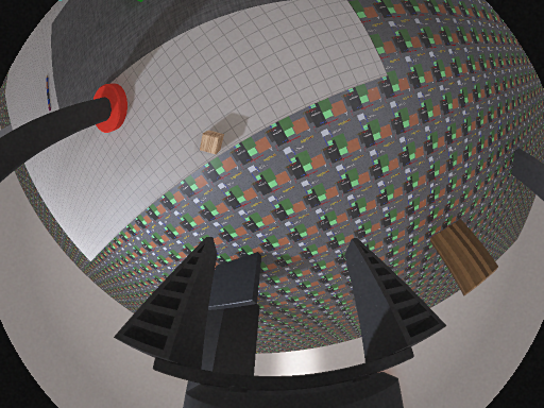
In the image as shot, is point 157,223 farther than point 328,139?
Yes

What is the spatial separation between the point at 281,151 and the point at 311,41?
71.3 centimetres

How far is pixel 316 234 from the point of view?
3.832ft

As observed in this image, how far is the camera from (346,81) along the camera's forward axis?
0.196 metres

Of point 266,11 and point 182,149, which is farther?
point 182,149

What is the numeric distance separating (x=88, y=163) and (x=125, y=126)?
0.174 metres

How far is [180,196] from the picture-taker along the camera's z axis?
104.4cm

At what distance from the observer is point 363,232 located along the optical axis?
115.1 cm

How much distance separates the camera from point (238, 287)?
1.080 meters

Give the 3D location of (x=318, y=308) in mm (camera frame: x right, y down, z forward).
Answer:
(522, 1182, 1800)

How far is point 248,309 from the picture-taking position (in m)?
1.570

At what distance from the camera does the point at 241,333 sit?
1323mm

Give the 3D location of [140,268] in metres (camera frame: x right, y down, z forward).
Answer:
(-1.442, 0.706, 1.575)

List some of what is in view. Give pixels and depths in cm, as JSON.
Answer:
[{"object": "block", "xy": [211, 141], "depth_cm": 22.7}]

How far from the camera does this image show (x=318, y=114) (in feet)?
2.523

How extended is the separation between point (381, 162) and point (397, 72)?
506mm

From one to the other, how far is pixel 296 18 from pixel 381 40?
2.699 ft
